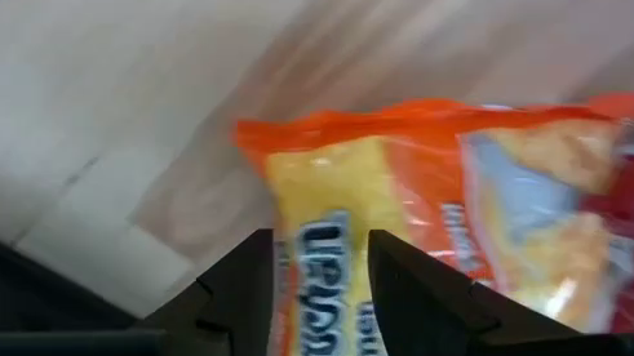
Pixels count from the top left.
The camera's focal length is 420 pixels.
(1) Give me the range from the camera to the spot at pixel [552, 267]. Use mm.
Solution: 130
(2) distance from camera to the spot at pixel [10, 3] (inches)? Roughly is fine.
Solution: 4
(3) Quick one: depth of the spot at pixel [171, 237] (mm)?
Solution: 133
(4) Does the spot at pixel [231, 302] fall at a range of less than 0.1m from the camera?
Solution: Yes.
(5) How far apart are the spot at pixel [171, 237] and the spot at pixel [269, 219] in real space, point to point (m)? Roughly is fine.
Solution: 0.03
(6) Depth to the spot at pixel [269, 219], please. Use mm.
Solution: 140
